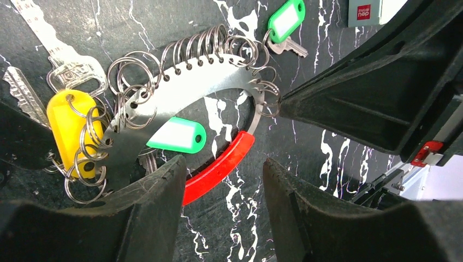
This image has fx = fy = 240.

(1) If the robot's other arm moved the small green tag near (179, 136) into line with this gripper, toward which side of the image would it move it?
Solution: Right
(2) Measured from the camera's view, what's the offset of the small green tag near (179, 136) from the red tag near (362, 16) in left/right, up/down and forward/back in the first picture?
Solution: Left 0.165 m / down 0.117 m / back 0.075 m
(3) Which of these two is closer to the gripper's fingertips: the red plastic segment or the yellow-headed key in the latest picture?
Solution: The red plastic segment
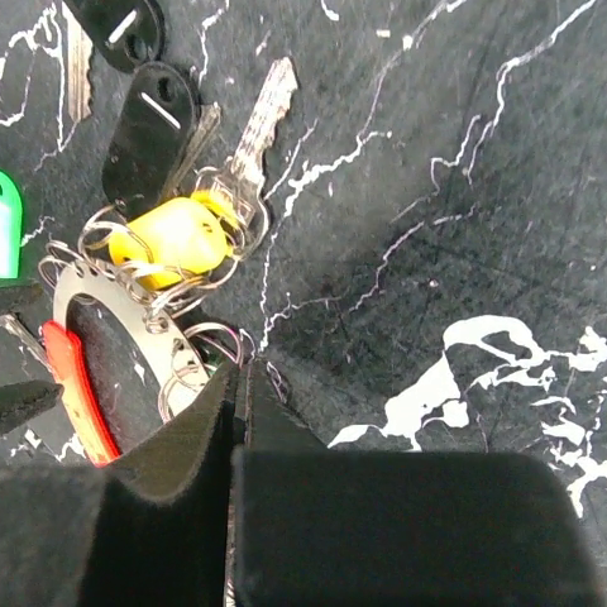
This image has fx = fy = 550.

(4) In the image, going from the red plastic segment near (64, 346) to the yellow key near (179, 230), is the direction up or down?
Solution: Up
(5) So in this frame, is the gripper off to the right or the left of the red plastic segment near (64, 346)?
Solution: Right
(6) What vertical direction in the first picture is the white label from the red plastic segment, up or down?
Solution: Up
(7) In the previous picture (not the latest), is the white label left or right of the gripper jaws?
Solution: Right
